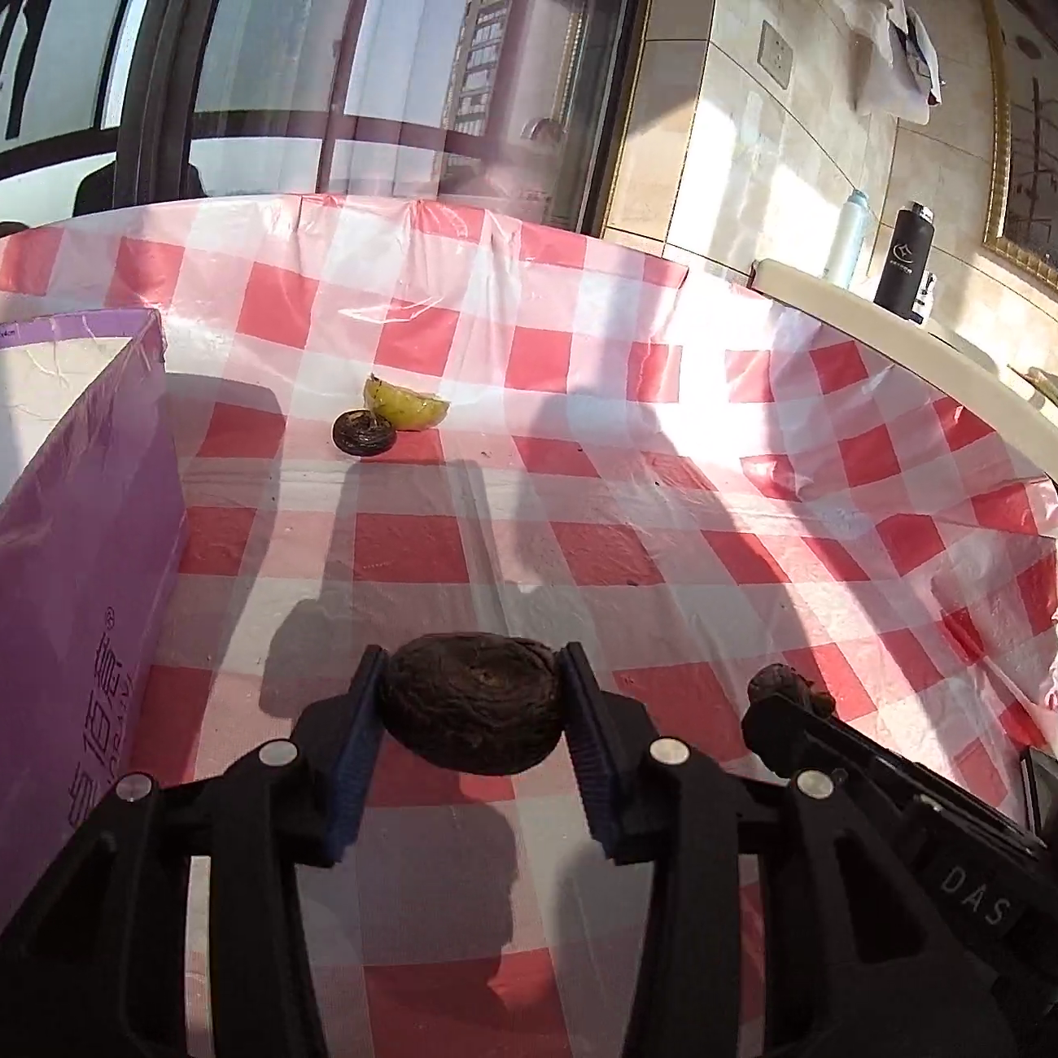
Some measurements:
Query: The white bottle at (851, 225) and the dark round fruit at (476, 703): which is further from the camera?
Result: white bottle
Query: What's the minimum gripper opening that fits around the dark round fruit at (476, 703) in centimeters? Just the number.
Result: 3.8
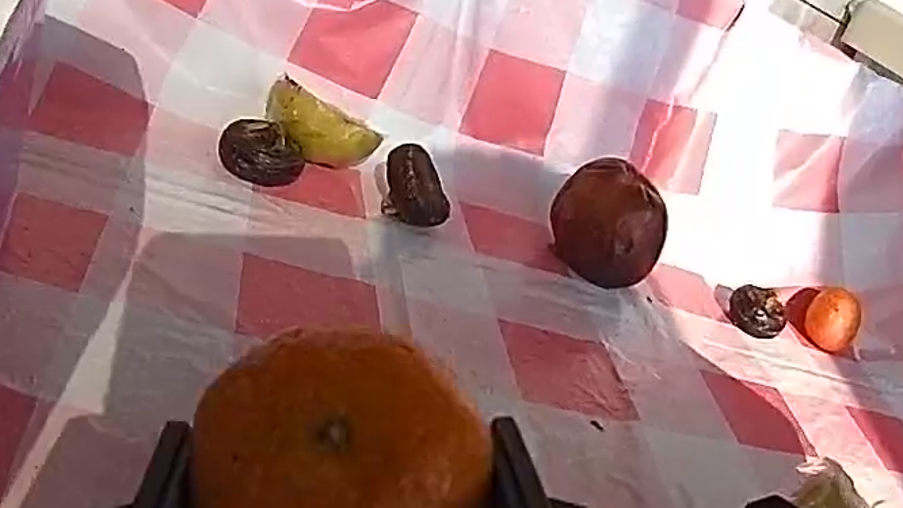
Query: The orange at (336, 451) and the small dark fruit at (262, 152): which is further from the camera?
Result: small dark fruit
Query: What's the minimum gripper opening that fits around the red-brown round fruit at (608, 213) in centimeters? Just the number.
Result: 6.3
